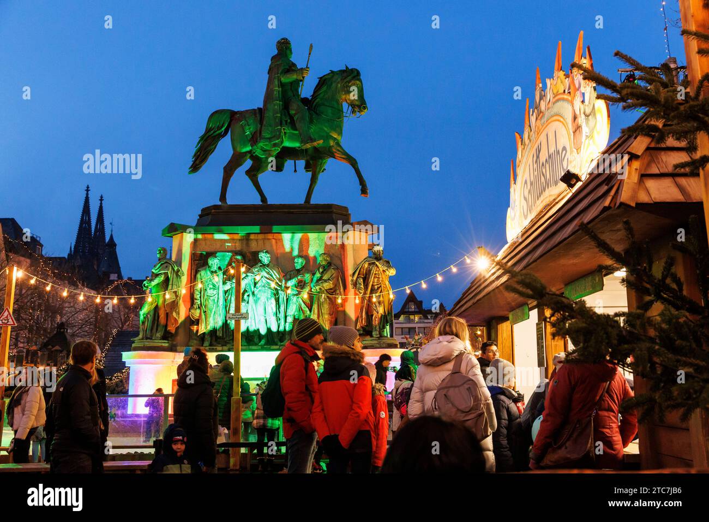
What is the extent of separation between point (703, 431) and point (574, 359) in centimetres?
316

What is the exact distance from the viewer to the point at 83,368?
567cm

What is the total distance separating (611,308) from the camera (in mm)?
13078

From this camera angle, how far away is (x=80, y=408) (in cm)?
544

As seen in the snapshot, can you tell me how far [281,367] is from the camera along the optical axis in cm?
625

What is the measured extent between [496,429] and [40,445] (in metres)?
8.25

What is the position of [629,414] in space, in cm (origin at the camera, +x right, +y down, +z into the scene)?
(231, 129, 586)

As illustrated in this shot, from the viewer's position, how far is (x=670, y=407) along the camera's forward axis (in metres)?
3.14

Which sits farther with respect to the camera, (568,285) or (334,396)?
(568,285)

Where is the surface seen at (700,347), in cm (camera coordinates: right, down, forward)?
(166, 42, 335)

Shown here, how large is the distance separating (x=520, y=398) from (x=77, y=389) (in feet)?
14.8

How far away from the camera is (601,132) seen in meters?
10.6

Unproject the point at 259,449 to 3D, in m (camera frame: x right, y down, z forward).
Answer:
(-1.26, 2.51, 9.32)

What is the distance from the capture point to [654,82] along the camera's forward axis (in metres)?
3.48

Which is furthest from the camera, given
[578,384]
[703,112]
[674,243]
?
[578,384]

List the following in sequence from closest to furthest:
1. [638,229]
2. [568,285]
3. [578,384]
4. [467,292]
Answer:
[578,384], [638,229], [568,285], [467,292]

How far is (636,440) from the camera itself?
9977mm

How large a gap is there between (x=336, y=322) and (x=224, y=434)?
5.25 m

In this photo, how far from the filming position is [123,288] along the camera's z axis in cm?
7188

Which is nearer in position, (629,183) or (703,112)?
(703,112)

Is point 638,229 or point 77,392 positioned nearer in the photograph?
point 77,392

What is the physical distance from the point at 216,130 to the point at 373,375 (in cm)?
1353

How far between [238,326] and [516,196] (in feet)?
28.4
